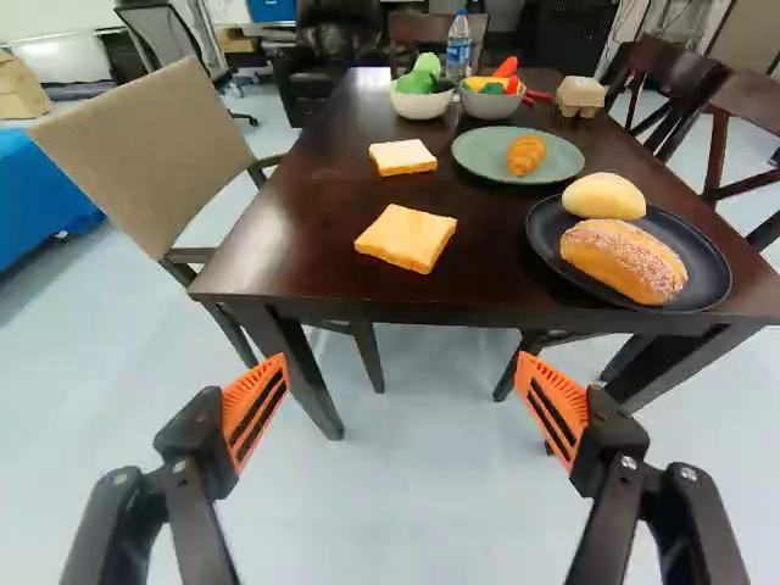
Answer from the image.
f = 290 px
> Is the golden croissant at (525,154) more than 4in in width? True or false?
False.
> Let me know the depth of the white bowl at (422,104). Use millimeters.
696mm.
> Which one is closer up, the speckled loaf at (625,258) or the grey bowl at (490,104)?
The speckled loaf.
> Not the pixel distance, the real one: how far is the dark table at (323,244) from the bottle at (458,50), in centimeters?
71.5cm.
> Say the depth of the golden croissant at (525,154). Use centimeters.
53.1cm.
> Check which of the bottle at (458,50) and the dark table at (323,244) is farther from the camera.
The bottle.
